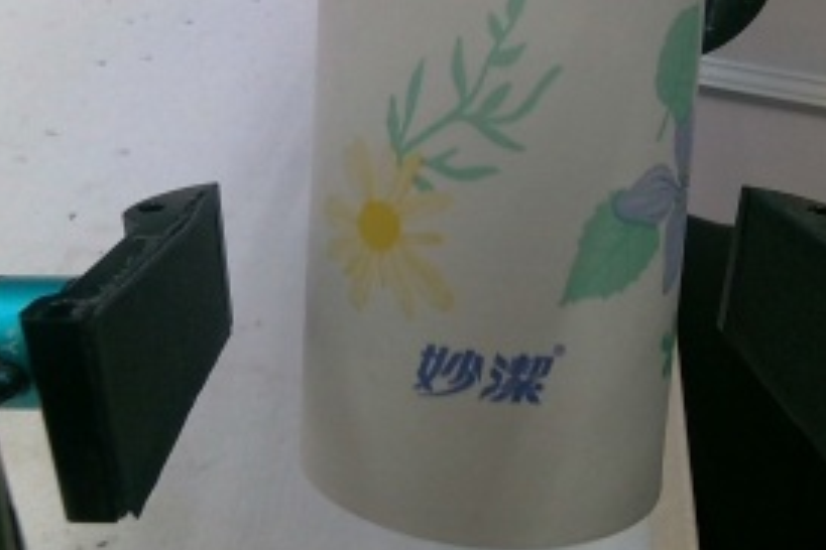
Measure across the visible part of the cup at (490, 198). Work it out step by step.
Real size ≈ 5.2 cm
Edge pixels: (312, 195), (685, 202)
Apparent size = √((685 − 312)² + (202 − 195)²) = 373 px
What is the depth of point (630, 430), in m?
0.088
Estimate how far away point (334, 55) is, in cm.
9.2
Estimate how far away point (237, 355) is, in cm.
20.4
